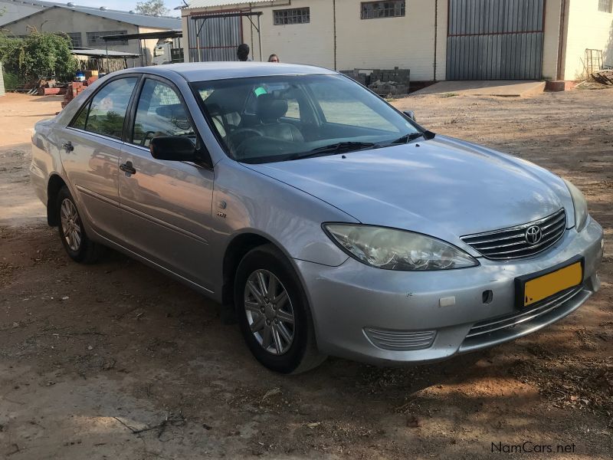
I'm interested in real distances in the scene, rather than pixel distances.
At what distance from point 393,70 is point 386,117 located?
22023mm

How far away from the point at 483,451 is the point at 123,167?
9.76 ft

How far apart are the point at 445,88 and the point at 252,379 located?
21543 millimetres

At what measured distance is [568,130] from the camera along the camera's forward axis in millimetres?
12008

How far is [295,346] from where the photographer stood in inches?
129

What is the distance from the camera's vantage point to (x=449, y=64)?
81.5 feet

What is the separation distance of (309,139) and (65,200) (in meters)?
2.58

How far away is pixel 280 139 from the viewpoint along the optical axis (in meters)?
3.94

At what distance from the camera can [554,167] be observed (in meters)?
8.56

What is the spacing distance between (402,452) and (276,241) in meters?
1.16

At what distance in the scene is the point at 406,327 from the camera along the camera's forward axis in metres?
2.87

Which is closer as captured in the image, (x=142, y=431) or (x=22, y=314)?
(x=142, y=431)

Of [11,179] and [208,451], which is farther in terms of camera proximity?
[11,179]

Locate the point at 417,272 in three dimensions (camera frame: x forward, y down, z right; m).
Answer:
(2.87, 0.19, 0.50)

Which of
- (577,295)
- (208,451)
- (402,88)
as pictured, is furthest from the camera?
(402,88)

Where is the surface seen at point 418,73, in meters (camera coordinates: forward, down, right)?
(25.72, -6.36, 4.56)

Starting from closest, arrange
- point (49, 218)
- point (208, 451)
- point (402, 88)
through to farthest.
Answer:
point (208, 451) < point (49, 218) < point (402, 88)

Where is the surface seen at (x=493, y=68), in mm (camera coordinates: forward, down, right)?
(23734, -6044, 6992)

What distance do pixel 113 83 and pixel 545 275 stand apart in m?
3.61

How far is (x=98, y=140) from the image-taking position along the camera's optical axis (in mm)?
4840

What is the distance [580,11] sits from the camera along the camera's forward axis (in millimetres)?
22891

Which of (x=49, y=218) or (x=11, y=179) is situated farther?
(x=11, y=179)

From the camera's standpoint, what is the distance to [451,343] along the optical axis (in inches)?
115
